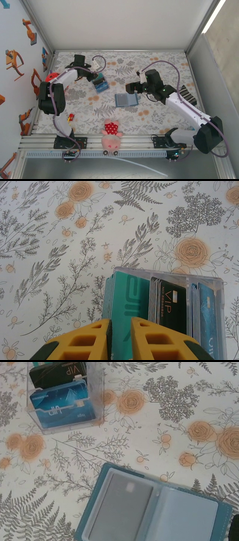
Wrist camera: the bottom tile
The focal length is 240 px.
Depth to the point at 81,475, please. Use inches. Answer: 12.9 inches.
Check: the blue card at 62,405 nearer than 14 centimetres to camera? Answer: No
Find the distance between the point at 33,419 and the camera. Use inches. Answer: Looks like 13.8 inches.
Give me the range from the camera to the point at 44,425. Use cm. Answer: Approximately 36.0 centimetres.
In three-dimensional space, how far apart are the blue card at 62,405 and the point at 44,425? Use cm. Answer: 5.0 centimetres
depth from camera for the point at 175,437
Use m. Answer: Roughly 0.300 metres from the viewpoint.
